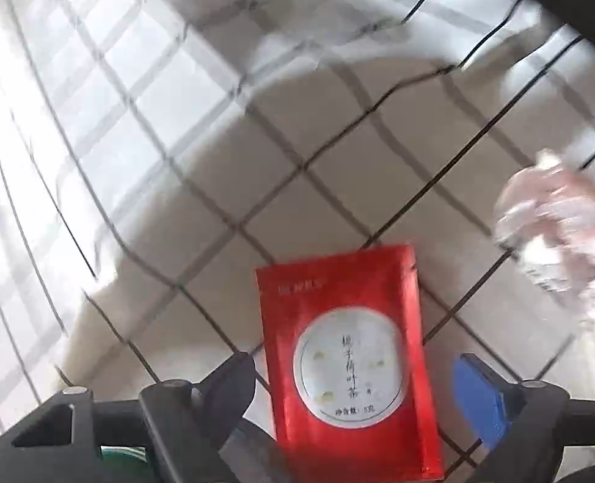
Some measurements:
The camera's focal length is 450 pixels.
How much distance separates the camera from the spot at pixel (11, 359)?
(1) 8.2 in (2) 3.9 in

1

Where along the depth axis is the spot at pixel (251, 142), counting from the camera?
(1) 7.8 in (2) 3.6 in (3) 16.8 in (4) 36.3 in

1

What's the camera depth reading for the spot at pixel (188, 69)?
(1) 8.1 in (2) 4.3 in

1

